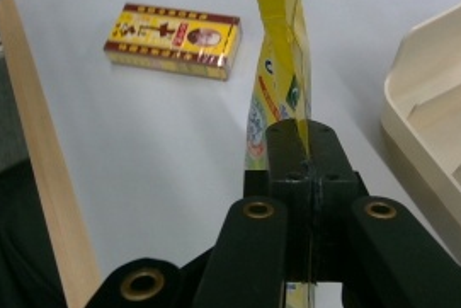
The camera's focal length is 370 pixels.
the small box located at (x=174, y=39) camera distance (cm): 34.2
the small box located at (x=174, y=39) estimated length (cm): 12.2
